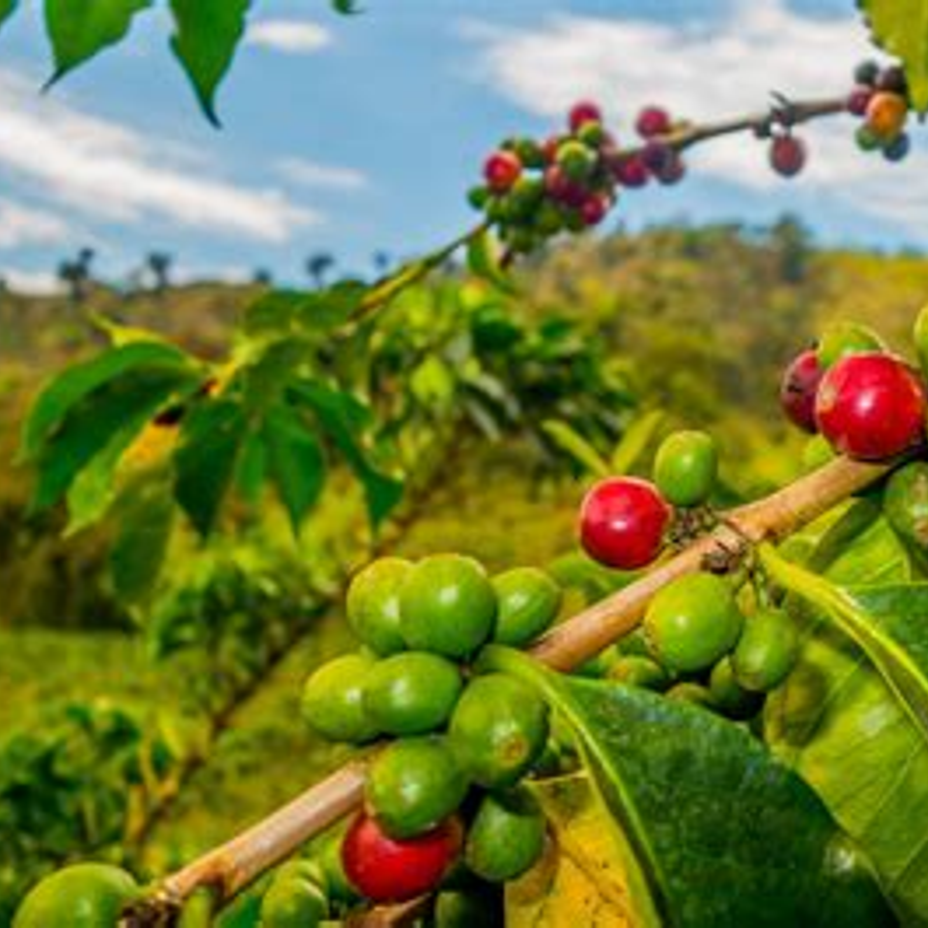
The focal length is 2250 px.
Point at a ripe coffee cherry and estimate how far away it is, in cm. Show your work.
Pixel: (397, 859)
Edges: (344, 866), (456, 852)
Apparent size = sqrt((456 - 344)^2 + (866 - 852)^2) = 113 px
Physical size: about 1.4 cm
Depth = focal length * physical size / apparent size = 2250 * 1.4 / 113 = 27.9 cm
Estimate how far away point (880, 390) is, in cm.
30.9
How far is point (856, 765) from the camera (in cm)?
32.8
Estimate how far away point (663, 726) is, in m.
0.282
